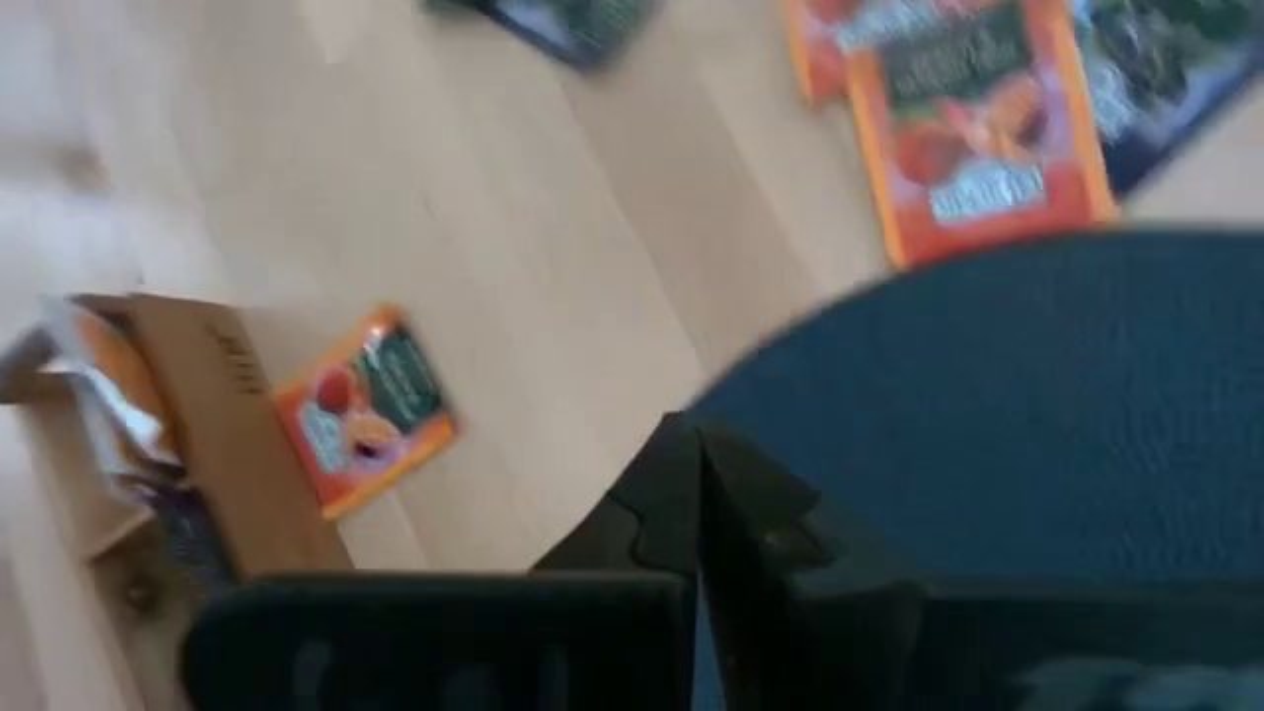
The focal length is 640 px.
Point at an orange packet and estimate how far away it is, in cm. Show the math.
Pixel: (366, 417)
Endpoints: (326, 354), (398, 477)
Size in the image = √((398 − 326)² + (477 − 354)²) = 143 px
Actual size ≈ 6.3 cm
Depth = focal length × actual size ÷ size in the image = 640 × 6.3 ÷ 143 = 28.2 cm
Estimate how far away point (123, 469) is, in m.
0.22
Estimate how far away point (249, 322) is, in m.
0.30
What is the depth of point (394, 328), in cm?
26.8
